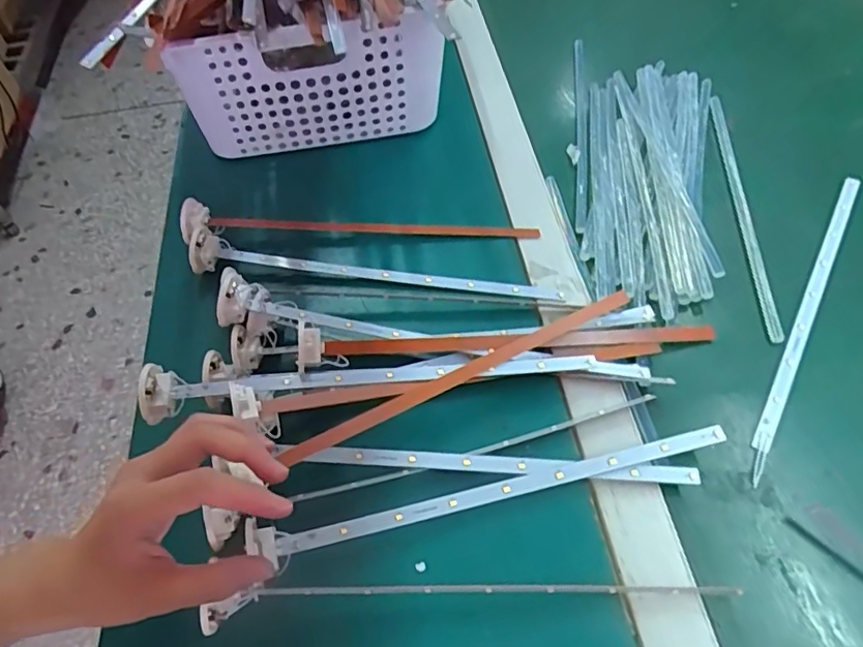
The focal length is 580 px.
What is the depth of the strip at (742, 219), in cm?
46.7
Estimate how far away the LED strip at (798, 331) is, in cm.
41.4
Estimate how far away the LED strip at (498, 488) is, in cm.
34.7
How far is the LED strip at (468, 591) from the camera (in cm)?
32.2
